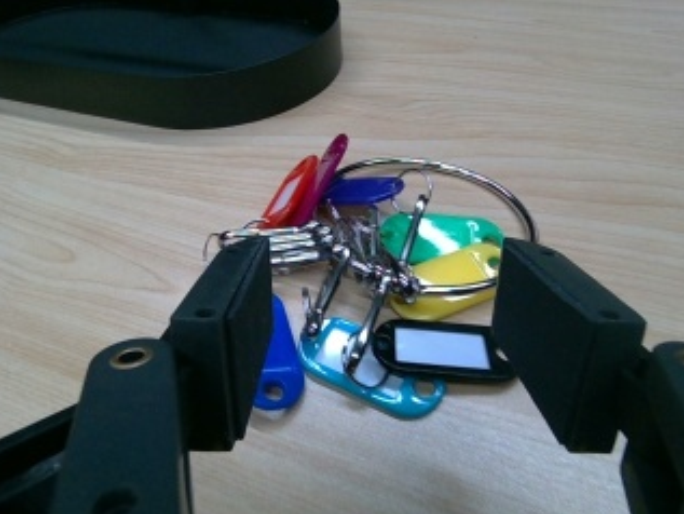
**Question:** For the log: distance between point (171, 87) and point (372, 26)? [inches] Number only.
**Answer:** 6.5

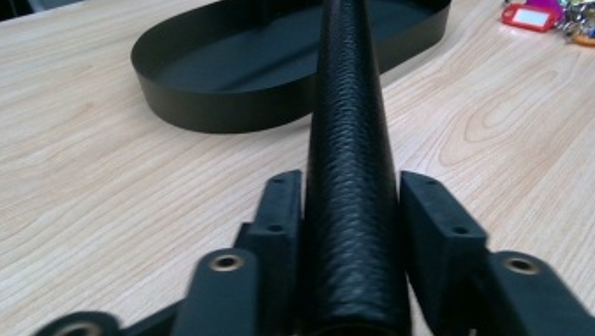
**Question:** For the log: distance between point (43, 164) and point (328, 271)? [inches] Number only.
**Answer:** 9.1

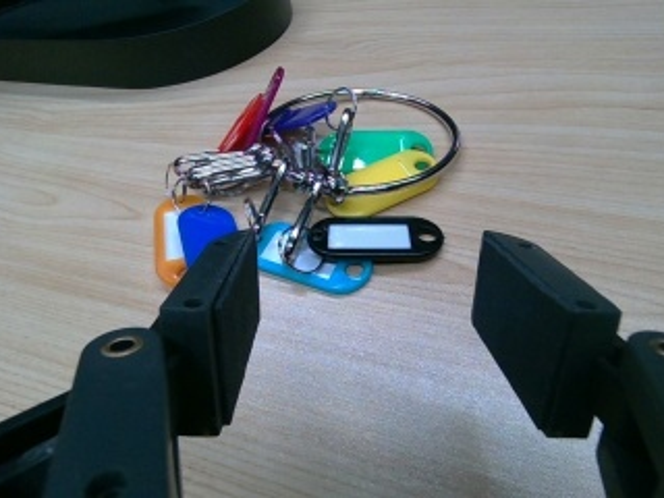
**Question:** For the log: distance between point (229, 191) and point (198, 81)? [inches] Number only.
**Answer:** 4.4

